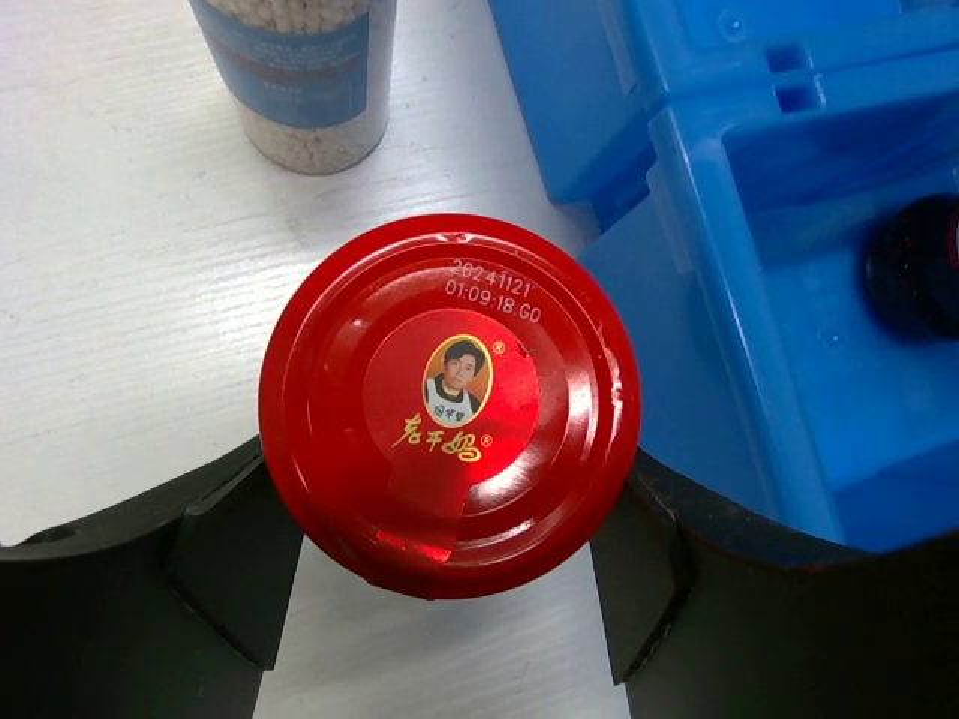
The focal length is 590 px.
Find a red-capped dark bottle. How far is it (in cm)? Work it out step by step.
Location: (914, 253)
Opposite edges: (912, 204), (912, 334)
Span in pixels = 334 - 204 = 130 px
True span ≈ 5.6 cm
Distance from the camera = focal length × true span / span in pixels = 590 × 5.6 / 130 = 25.4 cm
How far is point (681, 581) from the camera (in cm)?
7.9
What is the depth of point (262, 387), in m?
0.096
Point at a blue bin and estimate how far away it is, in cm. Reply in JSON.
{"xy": [784, 400], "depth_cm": 13.7}
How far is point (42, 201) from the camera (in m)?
0.214
